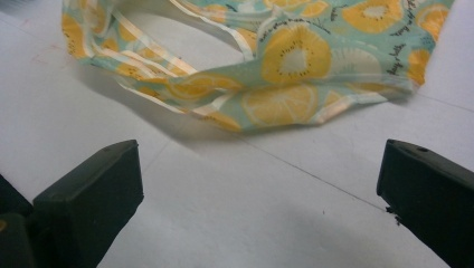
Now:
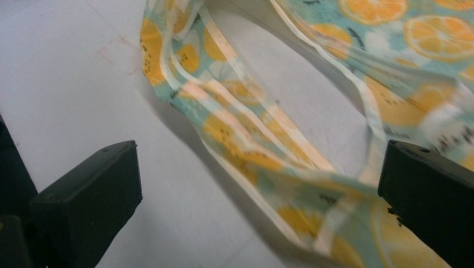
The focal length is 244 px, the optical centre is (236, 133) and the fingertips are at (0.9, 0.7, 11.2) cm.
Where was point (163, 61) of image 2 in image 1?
[86, 46]
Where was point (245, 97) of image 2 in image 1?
[153, 57]
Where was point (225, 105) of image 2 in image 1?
[135, 60]
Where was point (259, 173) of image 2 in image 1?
[165, 96]
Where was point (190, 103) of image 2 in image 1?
[105, 59]
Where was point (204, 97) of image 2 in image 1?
[117, 55]
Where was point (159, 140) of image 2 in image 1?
[92, 102]
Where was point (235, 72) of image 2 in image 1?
[142, 42]
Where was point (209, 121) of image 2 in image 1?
[120, 66]
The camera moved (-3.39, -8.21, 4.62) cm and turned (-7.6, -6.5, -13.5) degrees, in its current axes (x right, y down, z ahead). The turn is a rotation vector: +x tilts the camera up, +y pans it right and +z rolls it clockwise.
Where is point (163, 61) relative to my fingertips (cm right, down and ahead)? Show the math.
Match in image 1: (86, 46)
Lens distortion: small
With the camera's turn undone = (86, 46) rotated by (7.6, 6.5, 13.5) degrees = (141, -17)
Shift in y = -17 - 61 = -78 px
Pixels from centre = -17 - 133 = -150 px
Depth = (focal length × move down - pixels from centre × move ahead) / shift = (244 × (-8.21) - (-150) × 4.62) / (-78) = (-2003.24 - (-693)) / (-78) = -1310.24 / (-78) = 16.8 cm
Right of the camera = (x - centre x) × depth / focal length = (163 - 236) × 16.8 / 244 = -5.0 cm
Down from the camera = (y - centre y) × depth / focal length = (61 - 133) × 16.8 / 244 = -5.0 cm
Offset = (right, down, depth) - fingertips = (-5.0, -5.0, 16.8) - (0.9, 0.7, 11.2) = (-5.9, -5.7, 5.6) cm
If I closed now, would that point be between the fingertips? no
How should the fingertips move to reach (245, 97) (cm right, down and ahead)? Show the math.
Match in image 1: (153, 57)
Lens distortion: small
With the camera's turn undone = (153, 57) rotated by (7.6, 6.5, 13.5) degrees = (203, 8)
Shift in y = 8 - 97 = -89 px
Pixels from centre = 8 - 133 = -125 px
Depth = (focal length × move down - pixels from centre × move ahead) / shift = (244 × (-8.21) - (-125) × 4.62) / (-89) = (-2003.24 - (-577.5)) / (-89) = -1425.74 / (-89) = 16.0 cm
Right of the camera = (x - centre x) × depth / focal length = (245 - 236) × 16.0 / 244 = 0.6 cm
Down from the camera = (y - centre y) × depth / focal length = (97 - 133) × 16.0 / 244 = -2.4 cm
Offset = (right, down, depth) - fingertips = (0.6, -2.4, 16.0) - (0.9, 0.7, 11.2) = (-0.3, -3.1, 4.8) cm
If I closed now, would that point be between the fingertips? no
